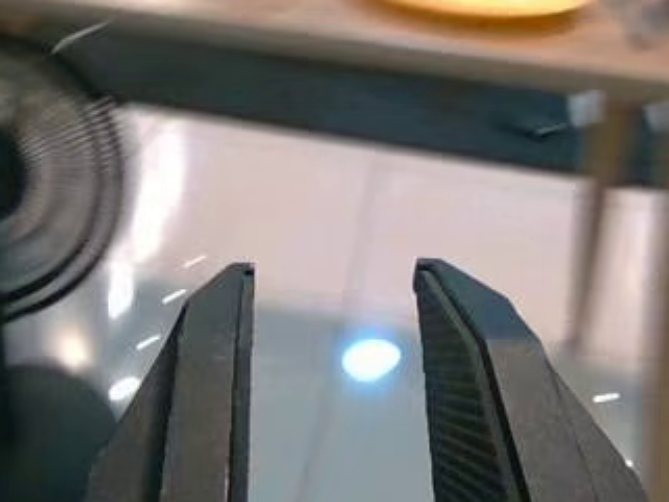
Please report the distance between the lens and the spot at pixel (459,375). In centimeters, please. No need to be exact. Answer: about 9cm
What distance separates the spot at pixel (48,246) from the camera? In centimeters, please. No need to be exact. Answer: about 88cm
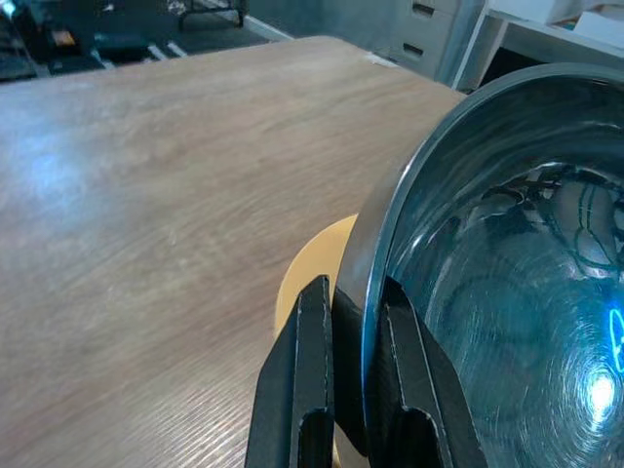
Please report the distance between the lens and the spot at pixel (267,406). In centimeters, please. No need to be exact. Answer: about 7cm
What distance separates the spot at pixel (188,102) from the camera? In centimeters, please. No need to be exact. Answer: about 44cm
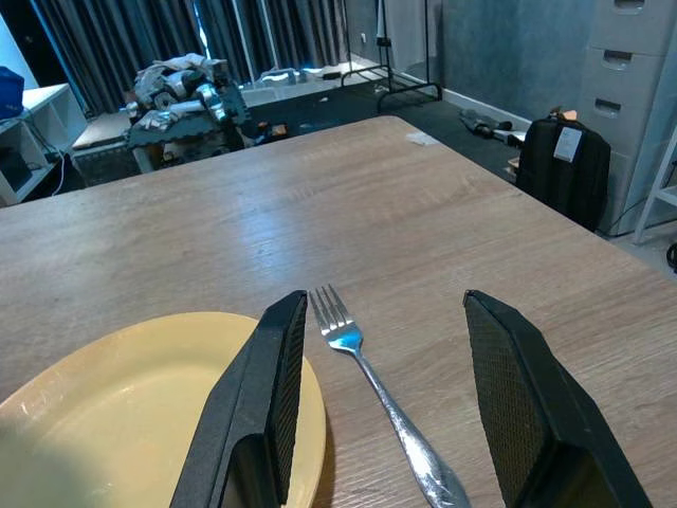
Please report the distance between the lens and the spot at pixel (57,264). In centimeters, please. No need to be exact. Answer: about 43cm
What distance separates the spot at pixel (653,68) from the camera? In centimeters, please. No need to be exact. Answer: about 112cm
